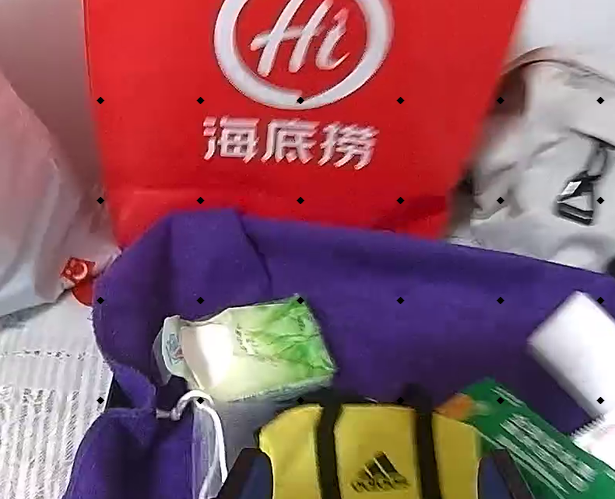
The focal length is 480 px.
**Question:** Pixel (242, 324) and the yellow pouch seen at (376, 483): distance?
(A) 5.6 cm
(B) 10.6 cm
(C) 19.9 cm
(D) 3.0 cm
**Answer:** B

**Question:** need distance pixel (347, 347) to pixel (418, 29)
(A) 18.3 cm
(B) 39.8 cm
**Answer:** A

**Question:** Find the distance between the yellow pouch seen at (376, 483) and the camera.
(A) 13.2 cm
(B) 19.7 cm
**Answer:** B

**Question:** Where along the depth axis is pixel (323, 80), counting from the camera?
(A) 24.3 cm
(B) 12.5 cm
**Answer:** A

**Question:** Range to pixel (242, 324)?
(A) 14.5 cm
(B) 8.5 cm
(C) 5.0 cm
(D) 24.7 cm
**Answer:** D

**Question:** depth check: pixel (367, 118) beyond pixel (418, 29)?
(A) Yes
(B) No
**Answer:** A

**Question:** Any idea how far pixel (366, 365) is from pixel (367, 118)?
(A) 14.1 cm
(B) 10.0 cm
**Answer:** A

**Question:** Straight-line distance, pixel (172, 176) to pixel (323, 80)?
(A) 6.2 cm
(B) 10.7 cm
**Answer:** B

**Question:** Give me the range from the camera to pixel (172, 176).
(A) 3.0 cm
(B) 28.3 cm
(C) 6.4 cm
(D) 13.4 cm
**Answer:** B

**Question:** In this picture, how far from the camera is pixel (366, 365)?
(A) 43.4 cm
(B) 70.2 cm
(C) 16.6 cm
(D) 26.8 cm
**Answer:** D

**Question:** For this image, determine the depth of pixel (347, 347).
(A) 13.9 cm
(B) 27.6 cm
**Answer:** B

